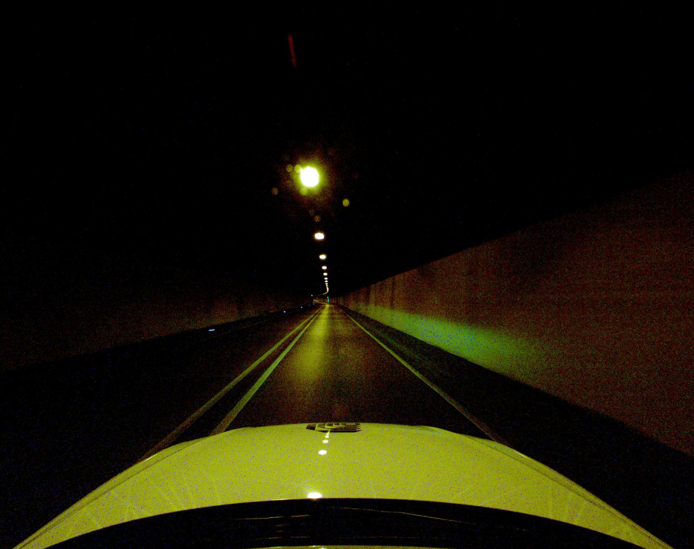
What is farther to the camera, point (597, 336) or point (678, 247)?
point (597, 336)

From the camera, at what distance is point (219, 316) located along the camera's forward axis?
18456mm

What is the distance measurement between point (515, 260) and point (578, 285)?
1572 mm

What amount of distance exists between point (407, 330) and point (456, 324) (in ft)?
17.3

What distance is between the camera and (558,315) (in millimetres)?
4830

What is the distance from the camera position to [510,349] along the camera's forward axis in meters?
5.96

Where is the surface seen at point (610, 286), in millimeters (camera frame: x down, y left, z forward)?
(144, -3021, 3998)

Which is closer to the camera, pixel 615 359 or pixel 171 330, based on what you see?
pixel 615 359

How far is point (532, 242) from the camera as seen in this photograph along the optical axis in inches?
217

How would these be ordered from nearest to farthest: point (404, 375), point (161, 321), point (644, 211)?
point (644, 211) < point (404, 375) < point (161, 321)

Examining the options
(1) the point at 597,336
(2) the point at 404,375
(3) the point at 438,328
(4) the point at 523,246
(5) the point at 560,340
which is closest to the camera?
(1) the point at 597,336

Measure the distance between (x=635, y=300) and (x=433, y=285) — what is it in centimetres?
681

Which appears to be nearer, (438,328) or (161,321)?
(438,328)

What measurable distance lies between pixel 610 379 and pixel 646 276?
119 cm

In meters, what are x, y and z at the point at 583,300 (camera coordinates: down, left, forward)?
(0.34, -2.99, 4.38)

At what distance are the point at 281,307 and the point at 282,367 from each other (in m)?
35.6

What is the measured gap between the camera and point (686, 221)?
3.23 meters

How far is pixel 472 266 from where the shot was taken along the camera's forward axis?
775 centimetres

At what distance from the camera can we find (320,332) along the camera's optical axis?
16.1 meters

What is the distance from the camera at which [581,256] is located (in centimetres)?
448

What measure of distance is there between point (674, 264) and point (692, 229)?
1.07 feet

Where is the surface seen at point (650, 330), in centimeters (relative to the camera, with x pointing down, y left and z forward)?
(56, -303, 347)

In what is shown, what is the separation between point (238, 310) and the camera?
22417 mm
